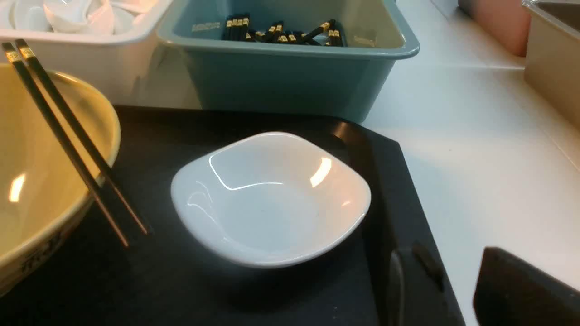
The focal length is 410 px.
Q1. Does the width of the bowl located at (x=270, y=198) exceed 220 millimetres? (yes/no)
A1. no

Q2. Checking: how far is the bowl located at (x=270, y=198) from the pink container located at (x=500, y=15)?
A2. 490 millimetres

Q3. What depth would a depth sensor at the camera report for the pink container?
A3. 600 millimetres

